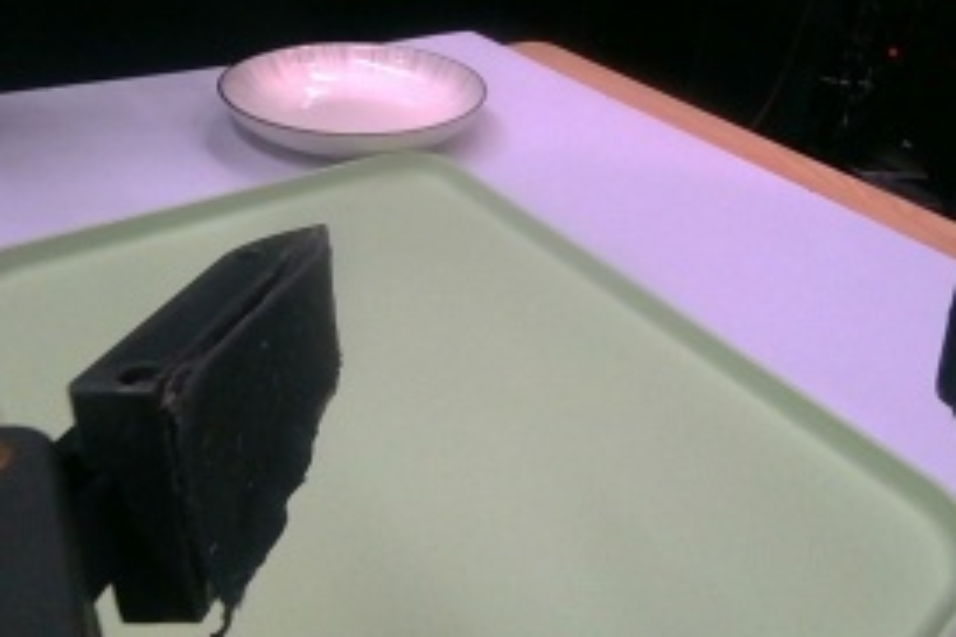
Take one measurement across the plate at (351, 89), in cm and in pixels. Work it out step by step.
Physical span ~ 17.9 cm
Edges: (222, 99), (485, 99)
Span in pixels = 485 - 222 = 263 px
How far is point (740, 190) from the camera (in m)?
0.52
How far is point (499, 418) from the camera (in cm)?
31.3
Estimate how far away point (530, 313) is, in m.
0.38
